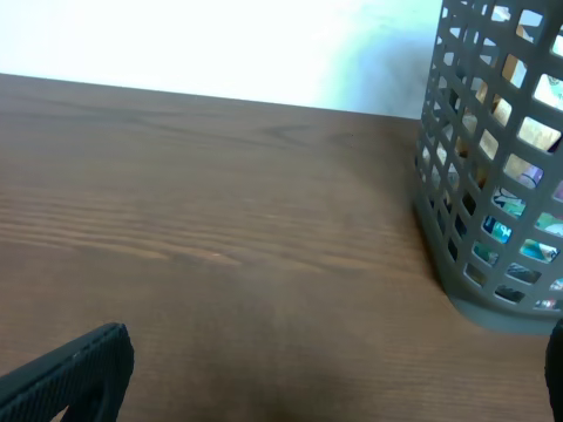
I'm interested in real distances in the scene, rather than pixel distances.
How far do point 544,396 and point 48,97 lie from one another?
0.669 metres

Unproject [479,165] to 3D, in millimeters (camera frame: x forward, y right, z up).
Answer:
(243, 132, 30)

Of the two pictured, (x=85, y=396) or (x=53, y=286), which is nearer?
(x=85, y=396)

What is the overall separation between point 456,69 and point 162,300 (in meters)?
0.290

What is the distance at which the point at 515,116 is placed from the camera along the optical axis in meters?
0.201

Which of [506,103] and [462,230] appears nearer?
[506,103]

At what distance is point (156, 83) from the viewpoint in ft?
2.002

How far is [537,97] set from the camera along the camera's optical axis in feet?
0.624

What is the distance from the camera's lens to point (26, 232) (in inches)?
13.61

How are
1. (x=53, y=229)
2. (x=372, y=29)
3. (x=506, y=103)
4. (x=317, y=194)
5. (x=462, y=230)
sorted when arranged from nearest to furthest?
(x=506, y=103), (x=462, y=230), (x=53, y=229), (x=317, y=194), (x=372, y=29)

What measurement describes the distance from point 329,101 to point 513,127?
1.396 feet

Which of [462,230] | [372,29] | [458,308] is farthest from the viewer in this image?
[372,29]

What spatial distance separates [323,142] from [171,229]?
252 mm

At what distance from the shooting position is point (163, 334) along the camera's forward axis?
0.899ft

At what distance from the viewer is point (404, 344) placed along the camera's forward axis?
0.910ft

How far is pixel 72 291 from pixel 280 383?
173 millimetres

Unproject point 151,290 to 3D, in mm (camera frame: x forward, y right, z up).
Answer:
(305, -100, -62)

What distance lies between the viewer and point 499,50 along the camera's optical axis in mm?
229

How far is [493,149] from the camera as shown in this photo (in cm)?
23.6

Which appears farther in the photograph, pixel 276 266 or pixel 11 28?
pixel 11 28

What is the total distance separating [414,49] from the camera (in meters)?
0.547

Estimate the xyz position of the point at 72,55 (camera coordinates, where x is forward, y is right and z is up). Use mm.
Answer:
(593, -312, 233)

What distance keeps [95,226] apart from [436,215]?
308 mm
